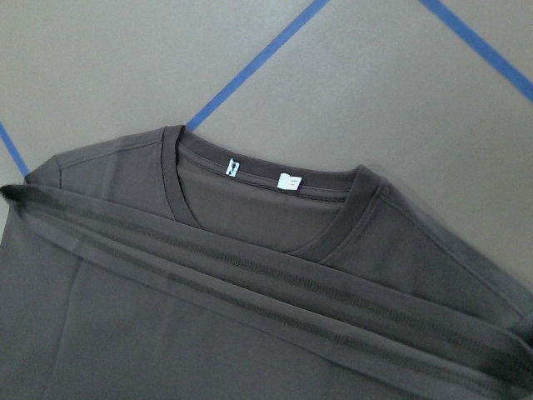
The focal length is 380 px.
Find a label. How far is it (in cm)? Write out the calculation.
Location: (287, 182)
Endpoints: (279, 180), (298, 184)
Apparent size = √((298 − 279)² + (184 − 180)²) = 19 px
Actual size ≈ 1.7 cm
Depth = focal length × actual size ÷ apparent size = 380 × 1.7 ÷ 19 = 34.0 cm
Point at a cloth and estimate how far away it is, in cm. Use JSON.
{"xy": [165, 277], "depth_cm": 36.2}
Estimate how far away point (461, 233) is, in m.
0.277
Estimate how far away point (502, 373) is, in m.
0.258
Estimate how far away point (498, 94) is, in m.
0.276
